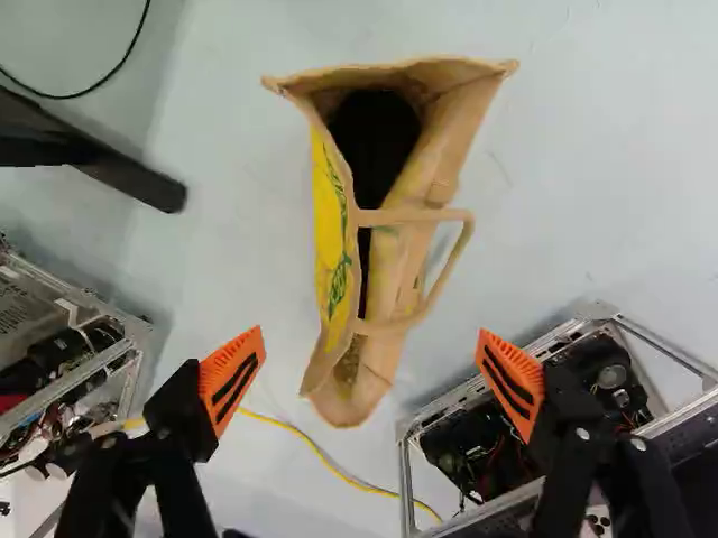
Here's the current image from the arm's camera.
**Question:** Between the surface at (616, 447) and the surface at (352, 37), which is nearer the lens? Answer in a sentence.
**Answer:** The surface at (352, 37) and the surface at (616, 447) differ in depth, and the closer of them is the surface at (616, 447).

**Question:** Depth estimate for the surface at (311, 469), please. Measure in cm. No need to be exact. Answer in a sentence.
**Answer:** The surface at (311, 469) appears at a camera distance of 82 cm.

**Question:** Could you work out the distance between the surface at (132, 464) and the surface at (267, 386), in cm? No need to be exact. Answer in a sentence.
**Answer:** The surface at (132, 464) and the surface at (267, 386) sit about 68 cm from each other.

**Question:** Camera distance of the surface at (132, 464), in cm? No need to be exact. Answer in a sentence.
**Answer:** In camera coordinates, the surface at (132, 464) has a depth of 10 cm.

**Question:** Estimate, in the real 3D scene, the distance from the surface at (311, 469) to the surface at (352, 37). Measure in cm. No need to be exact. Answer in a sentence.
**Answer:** The real-world distance between the surface at (311, 469) and the surface at (352, 37) is approximately 108 cm.

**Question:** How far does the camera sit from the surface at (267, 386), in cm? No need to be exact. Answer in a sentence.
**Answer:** Along the camera's viewing axis, the surface at (267, 386) is 73 cm out.

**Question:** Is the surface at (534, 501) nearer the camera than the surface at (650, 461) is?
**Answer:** no

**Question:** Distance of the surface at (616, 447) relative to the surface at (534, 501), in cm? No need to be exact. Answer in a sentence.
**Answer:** From the surface at (534, 501) to the surface at (616, 447) it is 40 cm.

